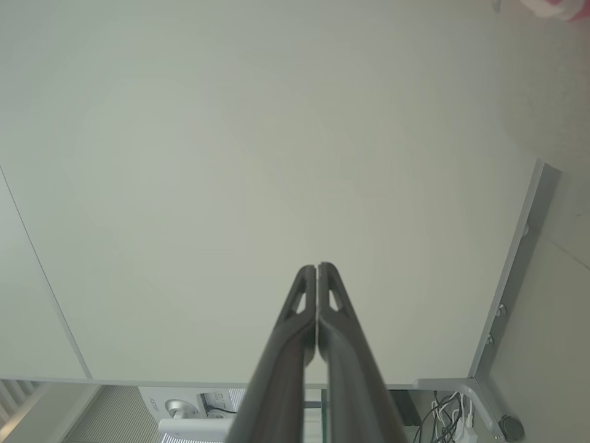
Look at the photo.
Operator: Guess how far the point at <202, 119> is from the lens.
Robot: The camera is separated from the point at <202, 119> by 62.8 centimetres.
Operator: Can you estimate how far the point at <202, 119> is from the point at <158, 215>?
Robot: The direct distance between the point at <158, 215> and the point at <202, 119> works out to 24.1 centimetres.
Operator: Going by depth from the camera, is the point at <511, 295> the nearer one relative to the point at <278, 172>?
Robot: no
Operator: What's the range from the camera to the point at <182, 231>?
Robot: As far as I can tell, the point at <182, 231> is 72.0 centimetres from the camera.
